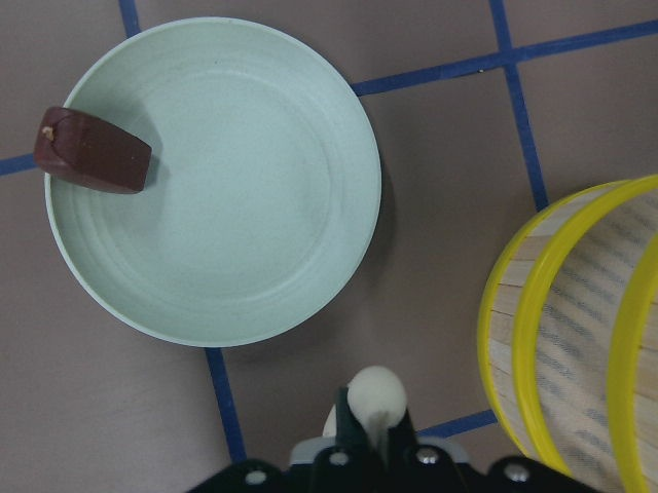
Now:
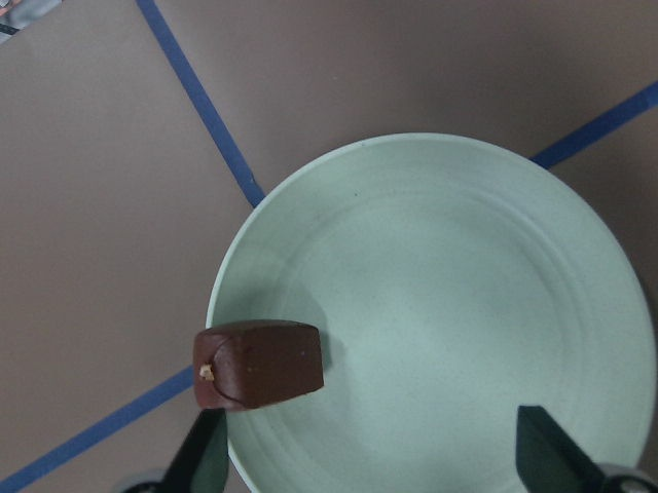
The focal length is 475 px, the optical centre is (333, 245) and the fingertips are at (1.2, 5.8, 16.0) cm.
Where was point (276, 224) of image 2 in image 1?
[143, 59]
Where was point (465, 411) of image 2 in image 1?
[244, 243]
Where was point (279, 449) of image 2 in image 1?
[92, 233]
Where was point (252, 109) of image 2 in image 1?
out of view
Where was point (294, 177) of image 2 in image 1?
[168, 26]
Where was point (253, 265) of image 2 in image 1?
[114, 85]
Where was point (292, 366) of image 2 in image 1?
[120, 162]
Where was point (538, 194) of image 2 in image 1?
[342, 106]
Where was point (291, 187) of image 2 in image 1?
[163, 33]
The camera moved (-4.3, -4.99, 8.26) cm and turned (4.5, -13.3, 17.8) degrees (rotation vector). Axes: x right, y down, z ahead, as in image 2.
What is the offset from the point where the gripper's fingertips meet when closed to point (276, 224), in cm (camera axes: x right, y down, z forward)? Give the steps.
Same point in image 1: (143, 59)
Lens distortion: small
Corrected for the turn = (143, 59) rotated by (-4.5, 13.3, -17.8) degrees = (226, 156)
Parallax in y = 156 - 224 = -68 px
Pixels from centre = 156 - 245 = -89 px
Depth = (focal length · move down - pixels from centre · move ahead) / parallax = (475 · (-4.99) - (-89) · 8.26) / (-68) = (-2370.25 - (-735.14)) / (-68) = -1635.11 / (-68) = 24.0 cm
Right of the camera = (x - centre x) · depth / focal length = (276 - 333) · 24.0 / 475 = -2.9 cm
Down from the camera = (y - centre y) · depth / focal length = (224 - 245) · 24.0 / 475 = -1.1 cm
Offset = (right, down, depth) - fingertips = (-2.9, -1.1, 24.0) - (1.2, 5.8, 16.0) = (-4.1, -6.9, 8.0) cm
Between the fingers? no
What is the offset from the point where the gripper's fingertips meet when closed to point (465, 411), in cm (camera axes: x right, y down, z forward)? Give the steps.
Same point in image 1: (244, 243)
Lens distortion: small
Corrected for the turn = (244, 243) rotated by (-4.5, 13.3, -17.8) degrees = (363, 290)
Parallax in y = 290 - 411 = -121 px
Pixels from centre = 290 - 245 = 45 px
Depth = (focal length · move down - pixels from centre · move ahead) / parallax = (475 · (-4.99) - 45 · 8.26) / (-121) = (-2370.25 - 371.7) / (-121) = -2741.95 / (-121) = 22.7 cm
Right of the camera = (x - centre x) · depth / focal length = (465 - 333) · 22.7 / 475 = 6.3 cm
Down from the camera = (y - centre y) · depth / focal length = (411 - 245) · 22.7 / 475 = 7.9 cm
Offset = (right, down, depth) - fingertips = (6.3, 7.9, 22.7) - (1.2, 5.8, 16.0) = (5.1, 2.1, 6.7) cm
Between the fingers? no
